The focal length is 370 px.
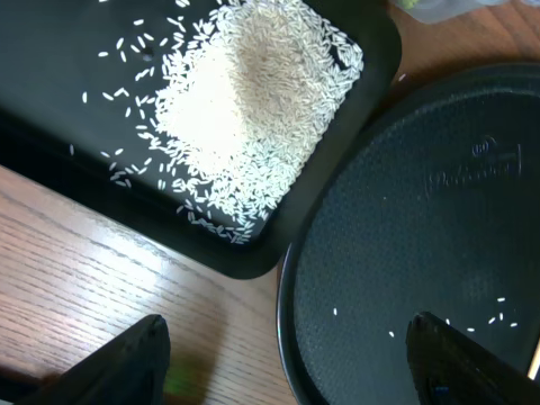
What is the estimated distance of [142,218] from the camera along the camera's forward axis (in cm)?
24.2

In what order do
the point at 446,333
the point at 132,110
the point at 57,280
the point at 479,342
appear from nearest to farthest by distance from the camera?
the point at 446,333, the point at 132,110, the point at 57,280, the point at 479,342

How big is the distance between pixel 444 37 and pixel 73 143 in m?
0.268

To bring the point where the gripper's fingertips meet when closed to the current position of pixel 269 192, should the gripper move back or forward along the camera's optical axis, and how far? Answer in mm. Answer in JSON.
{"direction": "forward", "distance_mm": 169}

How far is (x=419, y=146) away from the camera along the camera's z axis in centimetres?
27.0

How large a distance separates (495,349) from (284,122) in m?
0.284

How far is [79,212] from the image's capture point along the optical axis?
0.253m

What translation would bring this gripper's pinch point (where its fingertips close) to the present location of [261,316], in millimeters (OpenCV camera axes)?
(-11, 57, 196)

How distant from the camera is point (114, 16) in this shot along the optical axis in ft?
0.746

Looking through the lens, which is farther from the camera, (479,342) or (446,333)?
(479,342)

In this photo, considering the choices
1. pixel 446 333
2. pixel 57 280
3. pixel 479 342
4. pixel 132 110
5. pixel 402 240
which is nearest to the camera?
pixel 446 333

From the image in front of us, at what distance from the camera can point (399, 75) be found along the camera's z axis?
0.859 ft

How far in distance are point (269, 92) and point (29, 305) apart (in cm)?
22.3

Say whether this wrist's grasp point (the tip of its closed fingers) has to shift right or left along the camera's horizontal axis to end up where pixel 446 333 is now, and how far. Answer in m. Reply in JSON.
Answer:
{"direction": "right", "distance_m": 0.033}

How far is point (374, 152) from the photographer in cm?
26.4

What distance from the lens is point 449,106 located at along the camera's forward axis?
0.869 feet

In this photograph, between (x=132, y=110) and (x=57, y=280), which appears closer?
(x=132, y=110)

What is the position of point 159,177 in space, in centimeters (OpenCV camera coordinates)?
(-7.5, -1.7, 25.2)

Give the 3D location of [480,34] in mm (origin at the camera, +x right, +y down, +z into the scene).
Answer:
(158, -126, 263)

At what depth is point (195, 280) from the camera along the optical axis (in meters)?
0.276

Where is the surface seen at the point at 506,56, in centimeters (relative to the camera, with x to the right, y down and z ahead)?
(18.2, -11.2, 27.0)

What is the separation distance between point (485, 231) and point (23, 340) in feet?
1.197

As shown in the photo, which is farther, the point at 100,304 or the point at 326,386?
the point at 326,386

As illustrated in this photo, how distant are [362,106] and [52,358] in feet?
0.940

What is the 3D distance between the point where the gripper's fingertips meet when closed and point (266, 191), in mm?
174

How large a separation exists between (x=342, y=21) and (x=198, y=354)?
0.880ft

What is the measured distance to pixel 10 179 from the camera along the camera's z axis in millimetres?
243
